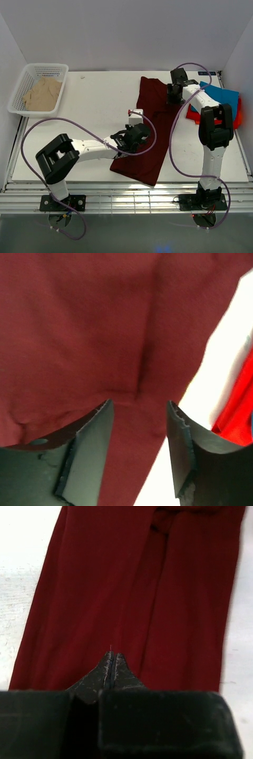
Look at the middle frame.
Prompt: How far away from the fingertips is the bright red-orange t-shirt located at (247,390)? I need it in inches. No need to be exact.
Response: 4 in

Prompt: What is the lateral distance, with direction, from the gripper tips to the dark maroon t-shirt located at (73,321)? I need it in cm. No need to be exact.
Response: Left by 6 cm

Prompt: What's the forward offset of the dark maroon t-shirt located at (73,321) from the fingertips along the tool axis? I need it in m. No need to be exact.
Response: 0.07 m

